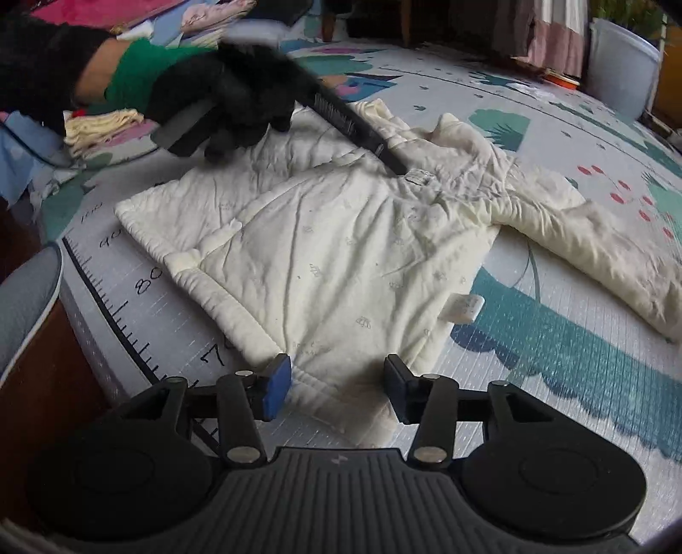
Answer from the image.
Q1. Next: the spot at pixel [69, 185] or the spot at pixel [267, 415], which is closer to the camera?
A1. spot at pixel [267, 415]

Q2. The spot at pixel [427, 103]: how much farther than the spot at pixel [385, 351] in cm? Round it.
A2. 29

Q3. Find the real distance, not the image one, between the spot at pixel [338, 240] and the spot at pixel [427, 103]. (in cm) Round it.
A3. 40

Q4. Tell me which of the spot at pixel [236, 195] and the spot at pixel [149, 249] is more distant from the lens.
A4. spot at pixel [236, 195]

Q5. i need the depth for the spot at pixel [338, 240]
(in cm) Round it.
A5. 20

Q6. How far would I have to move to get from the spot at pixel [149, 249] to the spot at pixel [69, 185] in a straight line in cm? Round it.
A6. 38

